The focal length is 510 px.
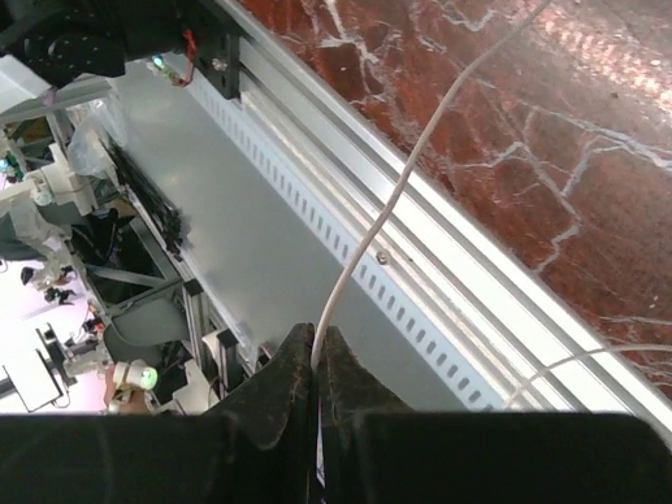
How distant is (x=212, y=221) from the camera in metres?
0.651

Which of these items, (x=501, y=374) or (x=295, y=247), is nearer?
(x=501, y=374)

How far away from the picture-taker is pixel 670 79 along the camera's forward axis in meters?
0.178

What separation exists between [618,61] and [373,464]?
0.670 feet

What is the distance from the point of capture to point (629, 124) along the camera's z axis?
195 millimetres

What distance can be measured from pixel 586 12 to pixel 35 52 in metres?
0.371

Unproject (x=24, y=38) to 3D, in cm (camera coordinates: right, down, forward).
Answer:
(-22.5, -15.4, 36.3)

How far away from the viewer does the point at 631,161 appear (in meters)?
0.200

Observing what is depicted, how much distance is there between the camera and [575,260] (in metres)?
0.237

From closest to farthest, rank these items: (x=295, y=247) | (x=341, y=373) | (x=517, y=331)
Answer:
1. (x=341, y=373)
2. (x=517, y=331)
3. (x=295, y=247)

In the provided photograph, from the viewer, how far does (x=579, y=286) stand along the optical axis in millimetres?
241

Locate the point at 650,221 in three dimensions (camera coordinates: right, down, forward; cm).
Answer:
(12.3, -1.2, 20.2)

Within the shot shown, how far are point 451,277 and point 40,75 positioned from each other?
13.69 inches

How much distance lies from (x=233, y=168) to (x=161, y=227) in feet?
1.256

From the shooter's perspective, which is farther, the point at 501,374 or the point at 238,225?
the point at 238,225

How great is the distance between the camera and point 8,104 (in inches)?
15.77

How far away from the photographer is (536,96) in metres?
0.221

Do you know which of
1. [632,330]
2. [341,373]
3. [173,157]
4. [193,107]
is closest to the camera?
[341,373]

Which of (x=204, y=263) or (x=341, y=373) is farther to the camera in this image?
(x=204, y=263)

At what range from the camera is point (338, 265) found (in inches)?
16.40

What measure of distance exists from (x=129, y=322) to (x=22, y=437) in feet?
7.152

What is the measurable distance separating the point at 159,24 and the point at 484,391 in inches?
15.28

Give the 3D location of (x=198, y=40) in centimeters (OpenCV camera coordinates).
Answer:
(-11.9, -18.2, 44.0)
